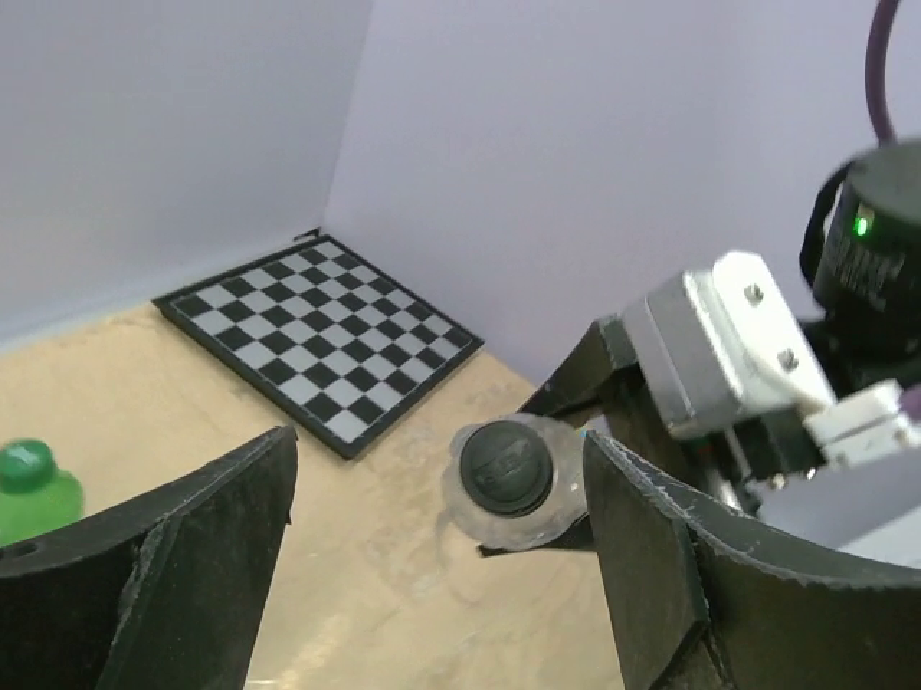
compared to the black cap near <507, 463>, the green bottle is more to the left in this shot.
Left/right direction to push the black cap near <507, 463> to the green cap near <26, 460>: left.
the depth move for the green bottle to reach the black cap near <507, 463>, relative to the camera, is closer
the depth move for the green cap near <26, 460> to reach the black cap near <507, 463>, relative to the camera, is closer
